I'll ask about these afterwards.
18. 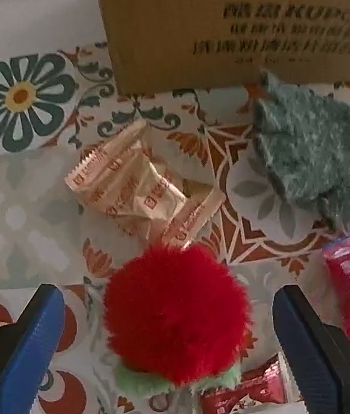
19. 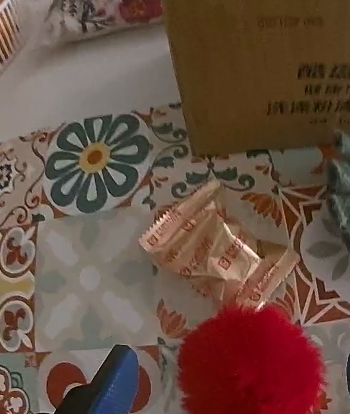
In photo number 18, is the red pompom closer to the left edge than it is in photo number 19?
Yes.
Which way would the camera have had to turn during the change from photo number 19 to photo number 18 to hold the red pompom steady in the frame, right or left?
Left.
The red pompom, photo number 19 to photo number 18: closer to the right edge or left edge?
Left edge.
